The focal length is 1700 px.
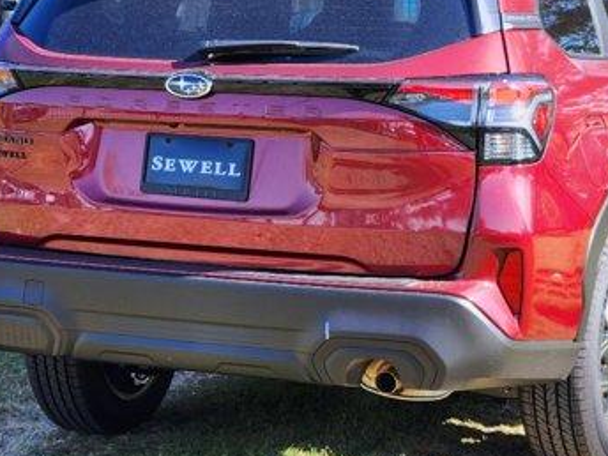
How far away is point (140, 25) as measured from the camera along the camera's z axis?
503 cm

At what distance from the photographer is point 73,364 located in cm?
577

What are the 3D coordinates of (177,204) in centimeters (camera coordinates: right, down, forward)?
(-36, -7, 487)

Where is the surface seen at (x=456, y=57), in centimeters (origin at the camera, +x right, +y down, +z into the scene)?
(42, -47, 464)

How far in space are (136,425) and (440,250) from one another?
6.33ft

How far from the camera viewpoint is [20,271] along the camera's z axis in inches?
197

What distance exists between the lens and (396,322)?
4.59 metres

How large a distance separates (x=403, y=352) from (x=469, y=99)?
709 millimetres

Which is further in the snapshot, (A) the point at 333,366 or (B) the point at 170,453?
(B) the point at 170,453

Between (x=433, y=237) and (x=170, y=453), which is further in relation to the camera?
(x=170, y=453)

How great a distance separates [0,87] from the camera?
5123 mm

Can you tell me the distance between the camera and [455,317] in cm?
458

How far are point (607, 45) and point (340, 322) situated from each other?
1.45 m

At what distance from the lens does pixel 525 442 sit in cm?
579

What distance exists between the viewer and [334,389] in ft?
21.3

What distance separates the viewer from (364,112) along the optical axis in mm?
4638

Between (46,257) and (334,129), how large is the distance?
982mm

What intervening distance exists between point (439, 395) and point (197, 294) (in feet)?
2.41

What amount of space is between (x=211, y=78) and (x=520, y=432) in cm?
189

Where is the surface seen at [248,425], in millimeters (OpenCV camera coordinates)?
(-195, 696, 6068)

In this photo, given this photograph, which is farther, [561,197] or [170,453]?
[170,453]
